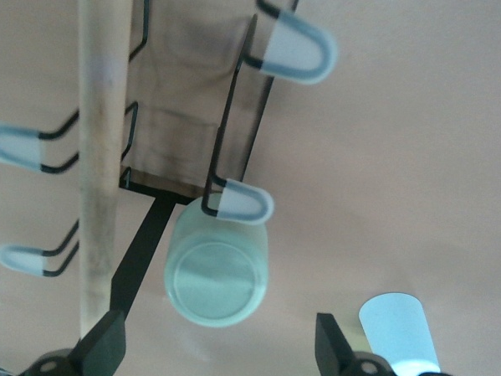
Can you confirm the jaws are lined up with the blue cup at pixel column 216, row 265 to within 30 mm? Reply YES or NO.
YES.
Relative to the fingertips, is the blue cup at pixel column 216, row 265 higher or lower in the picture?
In the picture, the blue cup at pixel column 216, row 265 appears higher than the fingertips.
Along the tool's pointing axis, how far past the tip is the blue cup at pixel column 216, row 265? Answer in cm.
5 cm ahead.
